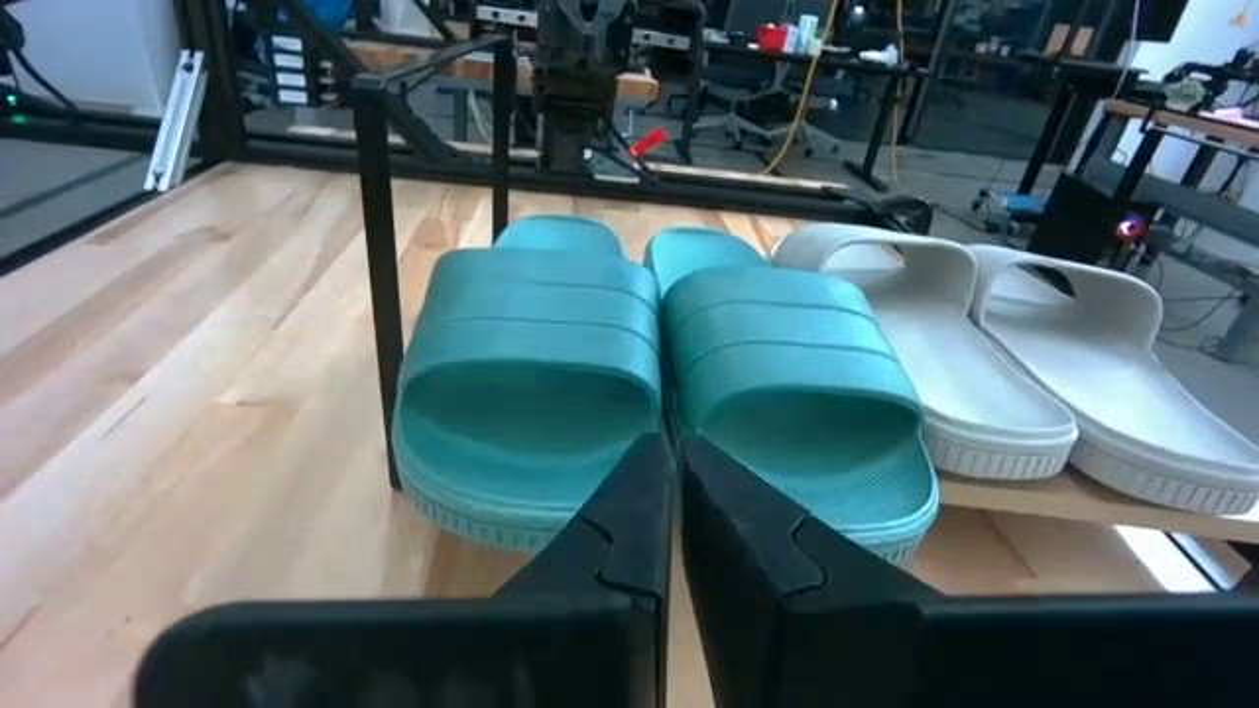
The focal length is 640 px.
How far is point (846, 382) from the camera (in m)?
0.228
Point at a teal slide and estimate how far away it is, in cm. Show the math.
Location: (532, 364)
Endpoints: (404, 362), (659, 399)
Size in pixels = sqrt((659 - 404)^2 + (399 - 362)^2) = 258 px
True size ≈ 9.4 cm
Distance from the camera = focal length * true size / size in pixels = 640 * 9.4 / 258 = 23.3 cm
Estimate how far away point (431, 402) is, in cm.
23.4
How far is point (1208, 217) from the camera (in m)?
2.720
